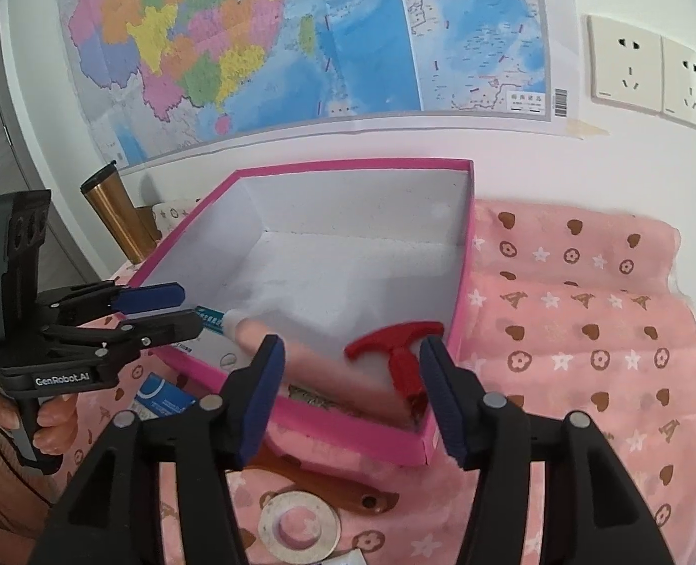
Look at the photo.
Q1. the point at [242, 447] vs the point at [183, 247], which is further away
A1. the point at [183, 247]

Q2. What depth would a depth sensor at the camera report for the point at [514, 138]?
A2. 0.248 metres

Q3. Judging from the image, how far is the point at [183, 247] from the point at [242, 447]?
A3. 0.300 metres

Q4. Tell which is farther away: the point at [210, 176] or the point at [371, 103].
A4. the point at [210, 176]

